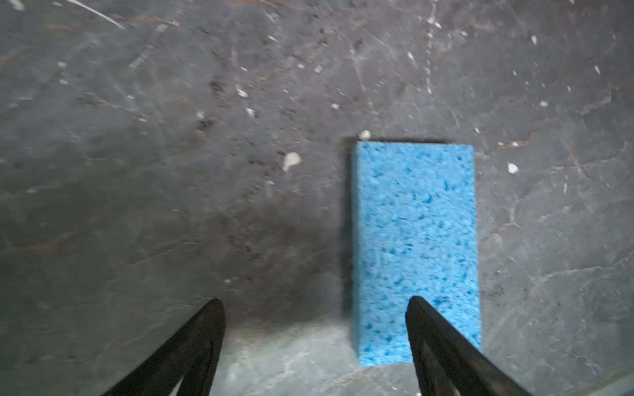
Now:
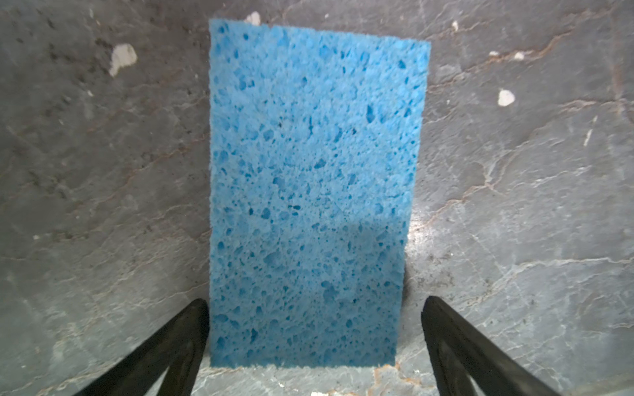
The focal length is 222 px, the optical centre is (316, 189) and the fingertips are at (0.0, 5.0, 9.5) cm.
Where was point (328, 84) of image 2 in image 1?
[422, 171]
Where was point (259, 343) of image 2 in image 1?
[393, 344]
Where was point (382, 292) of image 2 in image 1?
[467, 301]
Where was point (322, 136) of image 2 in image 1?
[421, 200]
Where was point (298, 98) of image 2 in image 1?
[406, 180]
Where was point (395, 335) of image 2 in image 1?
[480, 331]
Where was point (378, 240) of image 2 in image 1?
[460, 262]
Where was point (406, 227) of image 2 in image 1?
[475, 253]
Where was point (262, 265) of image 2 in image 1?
[392, 285]
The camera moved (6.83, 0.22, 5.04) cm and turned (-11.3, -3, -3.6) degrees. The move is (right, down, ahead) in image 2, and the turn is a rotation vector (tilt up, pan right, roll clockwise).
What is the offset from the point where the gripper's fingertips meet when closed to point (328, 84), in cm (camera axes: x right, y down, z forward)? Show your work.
Same point in image 1: (422, 171)
Lens distortion: small
Without the rotation = (422, 171) rotated by (11.3, 3, 3.6) degrees = (443, 132)
Parallax in x = 443 - 328 = 115 px
Pixels from centre = 443 - 316 = 127 px
Depth = (focal length * move right - pixels from centre * move ahead) / parallax = (222 * 6.83 - 127 * 5.04) / 115 = (1516.26 - 640.08) / 115 = 876.18 / 115 = 7.6 cm
Right of the camera ≈ 0.4 cm
Down from the camera ≈ -3.4 cm
From the fingertips = (right, down, depth) - fingertips = (0.4, -3.4, 7.6) - (0.0, 5.0, 9.5) = (0.4, -8.4, -1.9) cm
If I closed now, would that point be between the fingertips? no
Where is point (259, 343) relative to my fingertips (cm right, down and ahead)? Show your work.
Same point in image 1: (393, 344)
Lens distortion: small
Without the rotation = (393, 344) rotated by (11.3, 3, 3.6) degrees = (389, 292)
Parallax in x = 389 - 259 = 130 px
Pixels from centre = 389 - 316 = 73 px
Depth = (focal length * move right - pixels from centre * move ahead) / parallax = (222 * 6.83 - 73 * 5.04) / 130 = (1516.26 - 367.92) / 130 = 1148.34 / 130 = 8.8 cm
Right of the camera ≈ -2.3 cm
Down from the camera ≈ 5.8 cm
From the fingertips = (right, down, depth) - fingertips = (-2.3, 5.8, 8.8) - (0.0, 5.0, 9.5) = (-2.3, 0.8, -0.7) cm
If I closed now, would that point be between the fingertips? maybe
